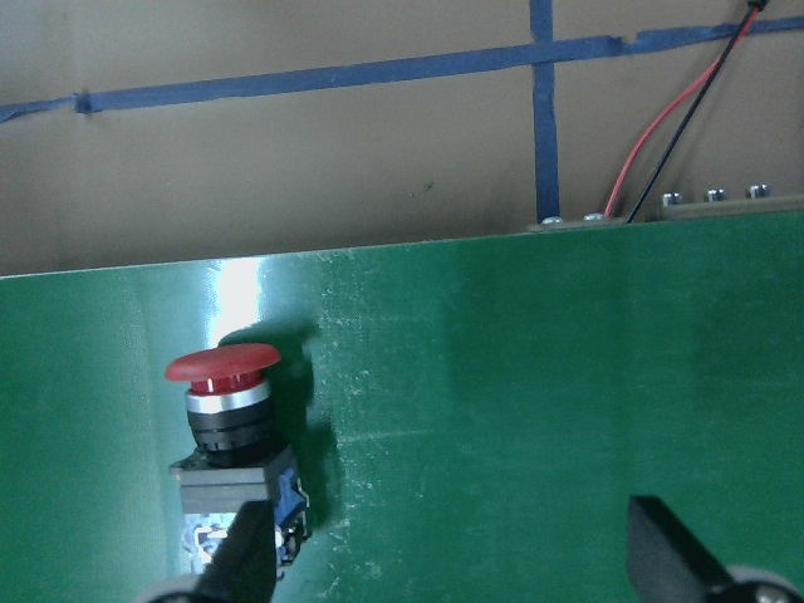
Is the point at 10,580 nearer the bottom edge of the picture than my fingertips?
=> Yes.
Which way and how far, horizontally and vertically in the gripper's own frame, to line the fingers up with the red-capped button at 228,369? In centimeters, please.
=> Left: 7.5 centimeters, up: 2.8 centimeters.
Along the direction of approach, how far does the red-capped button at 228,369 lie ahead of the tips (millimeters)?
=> 51 millimeters.
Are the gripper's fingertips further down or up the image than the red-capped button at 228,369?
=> Down.
